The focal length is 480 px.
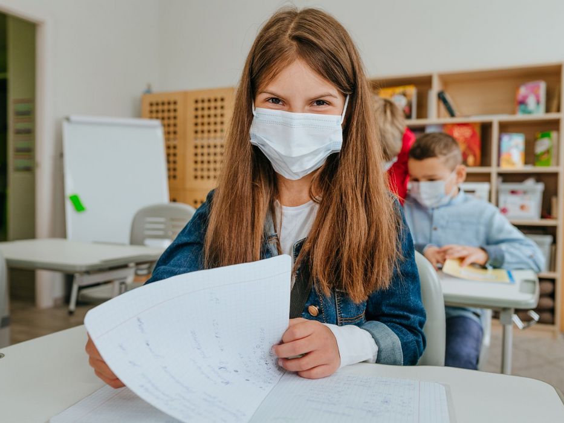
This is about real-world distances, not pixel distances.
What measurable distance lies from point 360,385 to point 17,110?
4498 millimetres

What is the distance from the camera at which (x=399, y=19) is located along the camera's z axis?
3.94m

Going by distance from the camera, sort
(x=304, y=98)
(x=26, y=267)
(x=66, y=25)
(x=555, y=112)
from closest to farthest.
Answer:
(x=304, y=98), (x=26, y=267), (x=555, y=112), (x=66, y=25)

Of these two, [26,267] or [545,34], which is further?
[545,34]

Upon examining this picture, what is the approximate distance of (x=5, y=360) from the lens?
0.65 metres

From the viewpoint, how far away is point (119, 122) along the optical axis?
13.0ft

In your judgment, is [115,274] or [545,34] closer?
[115,274]

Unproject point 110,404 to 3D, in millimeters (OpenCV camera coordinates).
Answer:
(-188, 211, 519)

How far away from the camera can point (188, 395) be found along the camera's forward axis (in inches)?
18.8

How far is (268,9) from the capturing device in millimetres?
4445

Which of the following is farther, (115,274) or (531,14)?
(531,14)

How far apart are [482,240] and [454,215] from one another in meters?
0.14

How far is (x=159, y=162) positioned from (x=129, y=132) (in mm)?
352

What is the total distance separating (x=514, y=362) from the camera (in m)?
2.72

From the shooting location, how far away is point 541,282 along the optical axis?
3.25 m

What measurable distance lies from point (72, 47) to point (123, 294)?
4.13 meters

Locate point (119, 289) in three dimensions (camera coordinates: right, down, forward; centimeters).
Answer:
(-79, 38, 232)

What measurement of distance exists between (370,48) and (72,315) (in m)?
3.19

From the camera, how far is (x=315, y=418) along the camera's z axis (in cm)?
48

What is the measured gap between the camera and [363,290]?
80 cm

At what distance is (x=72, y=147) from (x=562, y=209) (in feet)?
11.8

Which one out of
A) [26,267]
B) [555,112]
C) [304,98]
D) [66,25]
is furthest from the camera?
[66,25]

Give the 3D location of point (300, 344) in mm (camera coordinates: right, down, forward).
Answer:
(22, 164, 587)
